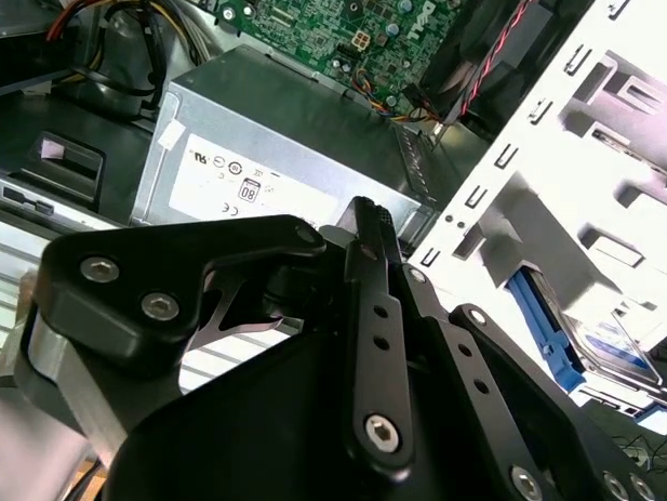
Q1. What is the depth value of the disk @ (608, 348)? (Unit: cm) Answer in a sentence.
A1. The estimated depth of the disk @ (608, 348) from the camera is 31.3 centimetres.

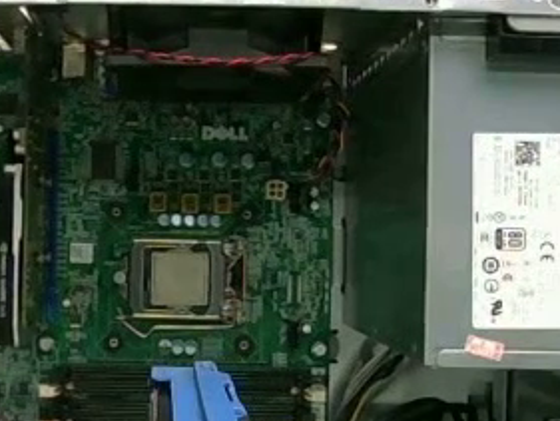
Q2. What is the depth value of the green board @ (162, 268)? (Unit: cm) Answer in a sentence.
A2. The estimated depth of the green board @ (162, 268) from the camera is 44.0 centimetres.

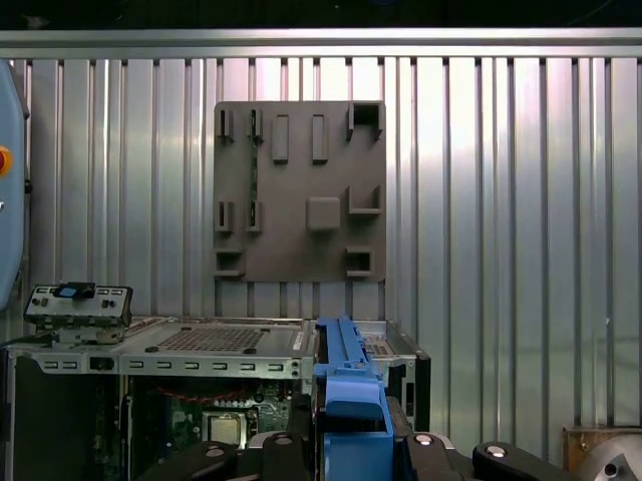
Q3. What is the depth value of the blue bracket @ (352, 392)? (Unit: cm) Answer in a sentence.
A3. The estimated depth of the blue bracket @ (352, 392) from the camera is 11.9 centimetres.

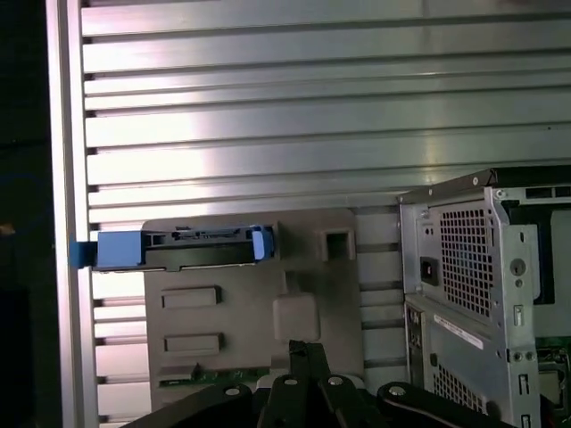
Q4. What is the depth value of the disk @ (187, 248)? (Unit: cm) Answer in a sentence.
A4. The estimated depth of the disk @ (187, 248) from the camera is 21.1 centimetres.

